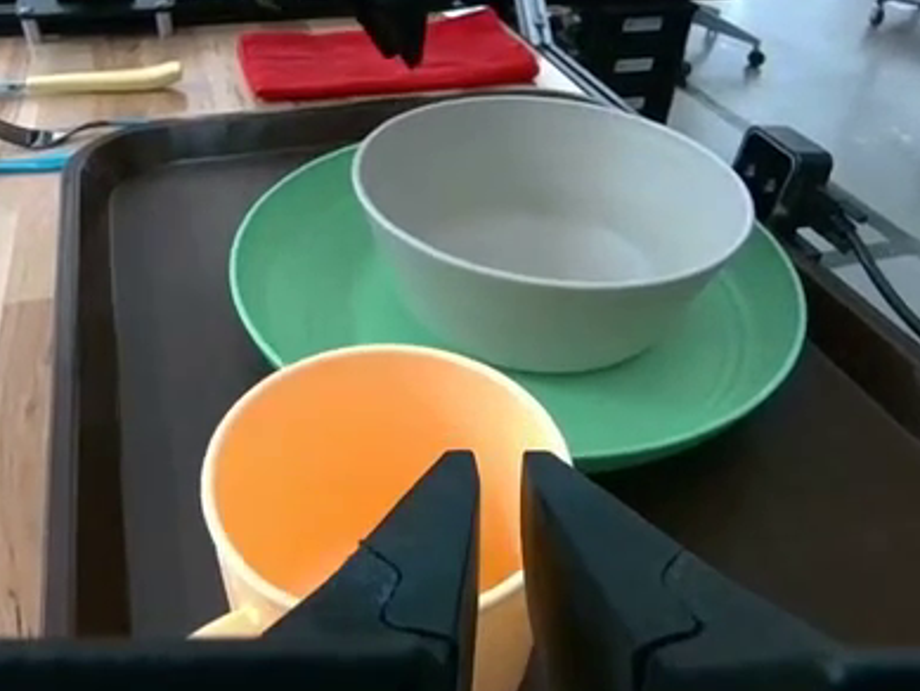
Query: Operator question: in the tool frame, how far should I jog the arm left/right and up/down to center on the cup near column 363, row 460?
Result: 0.032 m to the left / 0.049 m down
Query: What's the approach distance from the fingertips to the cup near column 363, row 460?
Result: 0.104 m
